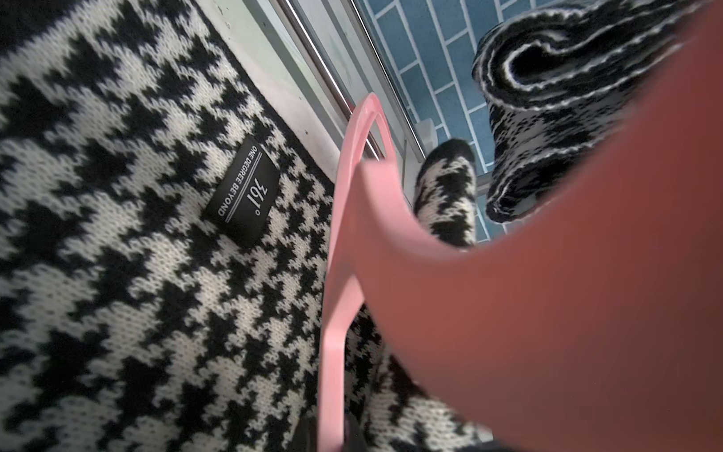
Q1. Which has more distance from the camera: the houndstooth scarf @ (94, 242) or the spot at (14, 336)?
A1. the houndstooth scarf @ (94, 242)

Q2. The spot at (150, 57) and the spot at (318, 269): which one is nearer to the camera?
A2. the spot at (150, 57)

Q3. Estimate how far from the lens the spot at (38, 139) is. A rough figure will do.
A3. roughly 87 mm

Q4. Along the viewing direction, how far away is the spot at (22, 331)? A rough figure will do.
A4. roughly 73 mm

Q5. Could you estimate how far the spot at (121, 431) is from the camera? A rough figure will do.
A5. roughly 86 mm

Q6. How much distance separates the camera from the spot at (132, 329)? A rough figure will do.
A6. roughly 96 mm

